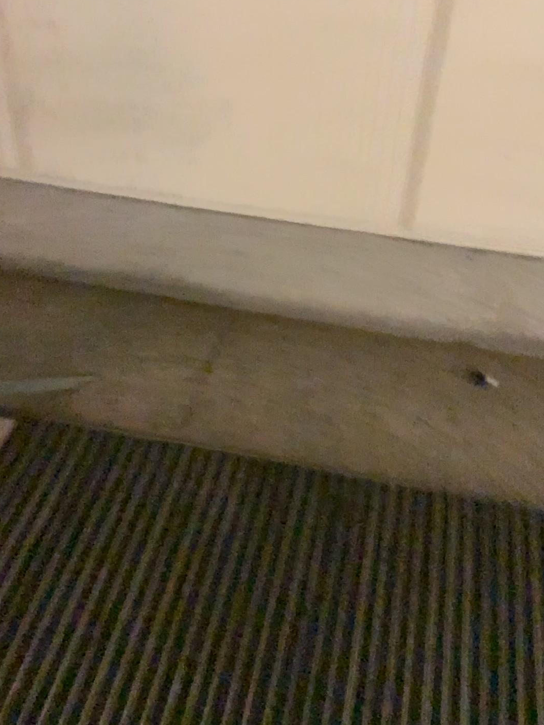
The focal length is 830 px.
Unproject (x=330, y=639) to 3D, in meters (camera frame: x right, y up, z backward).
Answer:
(0.10, -0.49, -1.47)

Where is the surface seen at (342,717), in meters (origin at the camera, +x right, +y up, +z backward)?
(0.12, -0.58, -1.37)

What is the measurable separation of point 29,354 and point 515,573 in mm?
1196

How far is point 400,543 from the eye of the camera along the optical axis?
163 centimetres

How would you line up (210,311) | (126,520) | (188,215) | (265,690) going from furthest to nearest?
(210,311), (188,215), (126,520), (265,690)

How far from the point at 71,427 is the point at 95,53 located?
80 cm

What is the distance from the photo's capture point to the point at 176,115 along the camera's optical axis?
1798 mm

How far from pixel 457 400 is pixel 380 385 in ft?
0.60

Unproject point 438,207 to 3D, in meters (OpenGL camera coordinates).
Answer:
(0.38, 0.35, -1.84)

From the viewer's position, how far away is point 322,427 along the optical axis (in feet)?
6.03

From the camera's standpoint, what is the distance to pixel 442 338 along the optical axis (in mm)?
2063

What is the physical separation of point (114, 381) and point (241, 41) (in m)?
0.80

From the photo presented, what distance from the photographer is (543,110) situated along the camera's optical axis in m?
1.64

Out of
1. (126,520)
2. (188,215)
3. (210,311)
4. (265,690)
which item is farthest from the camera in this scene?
(210,311)

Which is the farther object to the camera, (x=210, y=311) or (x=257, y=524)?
(x=210, y=311)

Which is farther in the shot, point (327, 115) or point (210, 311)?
point (210, 311)

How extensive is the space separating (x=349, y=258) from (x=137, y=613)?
944 mm

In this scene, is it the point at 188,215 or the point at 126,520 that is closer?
the point at 126,520

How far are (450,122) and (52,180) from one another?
94 cm

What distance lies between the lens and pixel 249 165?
1.85m

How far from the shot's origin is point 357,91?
1693 millimetres

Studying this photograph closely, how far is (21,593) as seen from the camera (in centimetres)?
152

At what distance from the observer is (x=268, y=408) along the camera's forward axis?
1880 mm
